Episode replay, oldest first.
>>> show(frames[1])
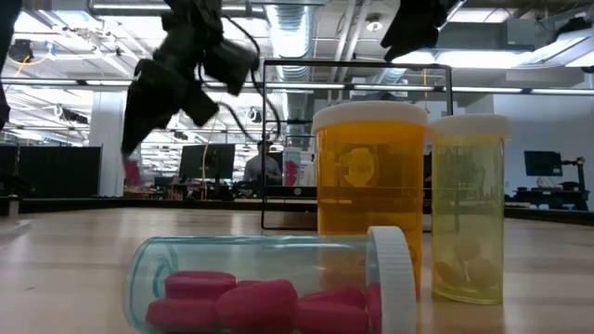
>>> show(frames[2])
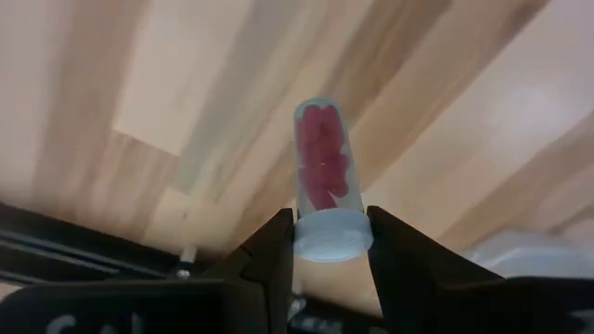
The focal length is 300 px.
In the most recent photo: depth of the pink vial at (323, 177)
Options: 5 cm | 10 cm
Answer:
10 cm
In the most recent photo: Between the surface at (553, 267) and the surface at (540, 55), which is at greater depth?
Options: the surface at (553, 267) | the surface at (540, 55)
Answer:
the surface at (553, 267)
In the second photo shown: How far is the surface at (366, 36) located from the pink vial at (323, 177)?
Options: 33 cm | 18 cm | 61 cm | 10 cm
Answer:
10 cm
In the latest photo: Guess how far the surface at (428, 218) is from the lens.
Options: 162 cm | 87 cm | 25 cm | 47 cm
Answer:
25 cm
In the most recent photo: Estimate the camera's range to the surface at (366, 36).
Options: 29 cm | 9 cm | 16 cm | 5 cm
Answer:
16 cm
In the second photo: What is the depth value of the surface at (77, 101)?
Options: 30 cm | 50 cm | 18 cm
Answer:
18 cm
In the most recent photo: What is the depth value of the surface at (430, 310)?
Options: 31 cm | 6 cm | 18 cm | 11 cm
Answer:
6 cm
